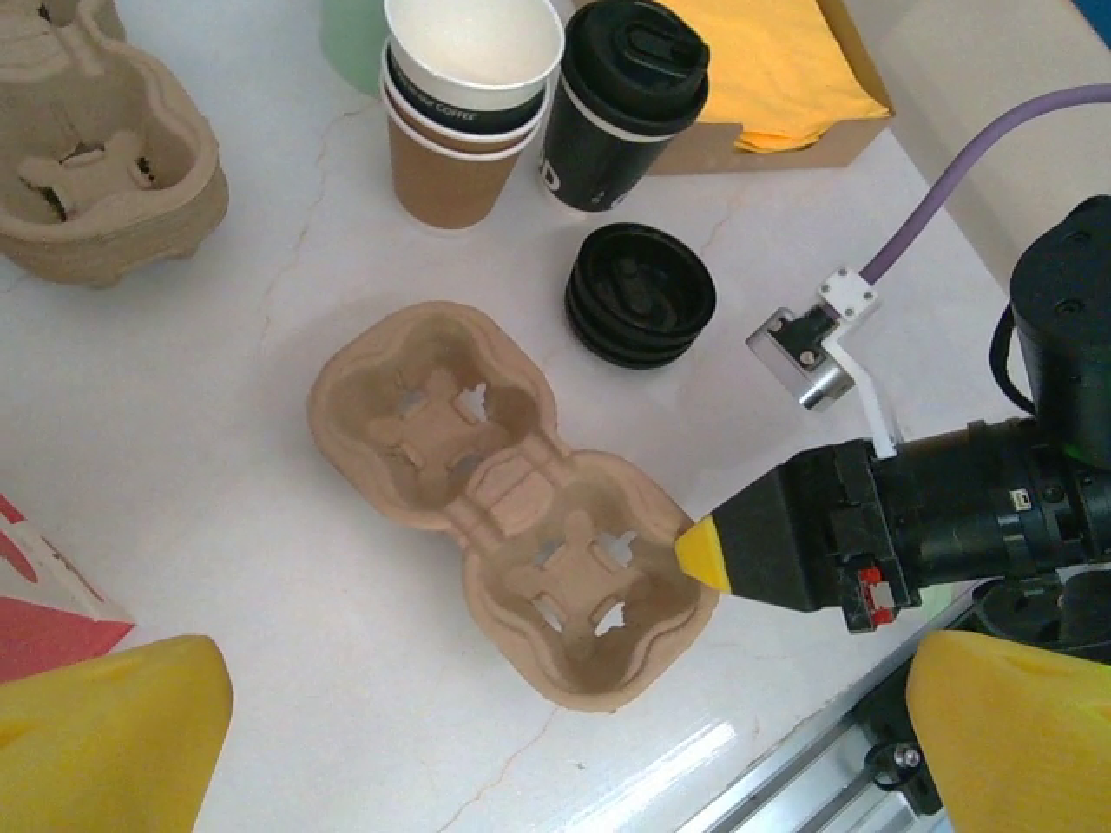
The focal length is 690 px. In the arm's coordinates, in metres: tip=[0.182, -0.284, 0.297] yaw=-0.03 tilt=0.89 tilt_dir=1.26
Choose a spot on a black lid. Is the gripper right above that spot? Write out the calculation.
Black lid: pixel (643, 295)
Going straight down, the gripper lands at: (393, 690)
Offset right in the picture ~ 0.131 m
Offset up in the picture ~ 0.228 m
Picture right, in the arm's axes = (cos(yaw), sin(yaw)) = (cos(-0.03), sin(-0.03)) = (1.000, -0.030)
Picture up, in the arm's axes = (-sin(yaw), cos(yaw)) = (0.030, 1.000)
Move = offset right * picture right + offset up * picture up = 0.131 * (1.000, -0.030) + 0.228 * (0.030, 1.000) = (0.138, 0.224) m
Target = tip + move = (0.182, -0.284) + (0.138, 0.224) = (0.320, -0.060) m
Distance to move = sqrt(0.138**2 + 0.224**2) = 0.263 m
Lined up (within 0.02 m)? 0.263 >= 0.02, so no
